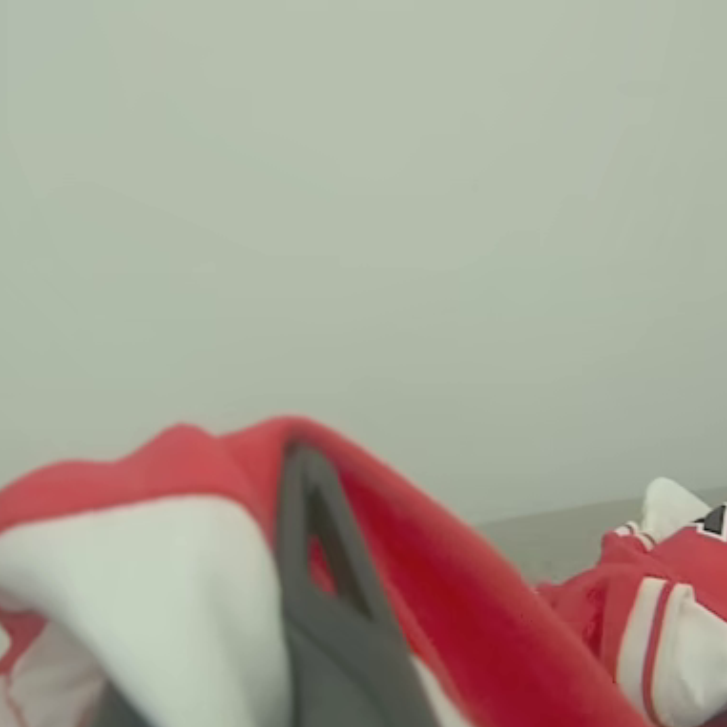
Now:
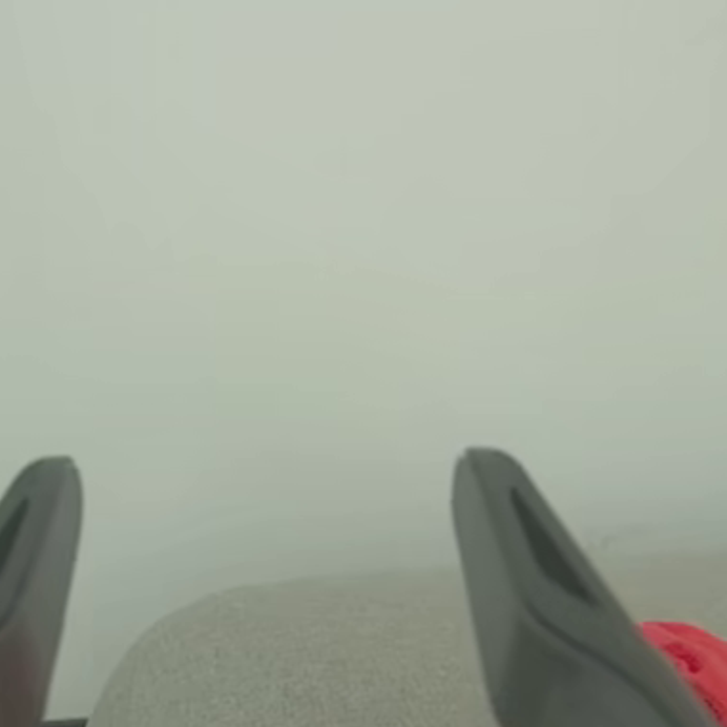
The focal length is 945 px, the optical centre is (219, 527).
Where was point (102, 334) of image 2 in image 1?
[263, 376]
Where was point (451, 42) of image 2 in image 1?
[511, 107]
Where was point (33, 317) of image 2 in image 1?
[209, 370]
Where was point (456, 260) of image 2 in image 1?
[545, 275]
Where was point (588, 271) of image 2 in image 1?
[660, 268]
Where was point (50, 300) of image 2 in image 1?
[221, 354]
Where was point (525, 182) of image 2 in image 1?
[591, 204]
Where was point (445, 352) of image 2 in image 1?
[548, 353]
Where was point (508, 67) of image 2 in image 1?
[561, 118]
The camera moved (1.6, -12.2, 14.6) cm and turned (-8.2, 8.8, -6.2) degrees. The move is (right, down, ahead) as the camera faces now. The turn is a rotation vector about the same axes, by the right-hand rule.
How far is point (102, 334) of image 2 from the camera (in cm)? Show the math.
Same point in image 1: (263, 376)
Lens distortion: small
Corrected for the turn = (263, 376) rotated by (8.2, -8.8, 6.2) degrees = (141, 230)
Parallax in y = 230 - 334 = -104 px
Pixels from centre = 230 - 527 = -297 px
Depth = (focal length * move down - pixels from centre * move ahead) / parallax = (945 * (-12.2) - (-297) * 14.6) / (-104) = (-11529 - (-4336.2)) / (-104) = -7192.8 / (-104) = 69.2 cm
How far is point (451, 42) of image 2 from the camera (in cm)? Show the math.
Same point in image 1: (511, 107)
Lens distortion: small
Corrected for the turn = (511, 107) rotated by (8.2, -8.8, 6.2) degrees = (426, -17)
Parallax in y = -17 - 42 = -59 px
Pixels from centre = -17 - 527 = -544 px
Depth = (focal length * move down - pixels from centre * move ahead) / parallax = (945 * (-12.2) - (-544) * 14.6) / (-59) = (-11529 - (-7942.4)) / (-59) = -3586.6 / (-59) = 60.8 cm
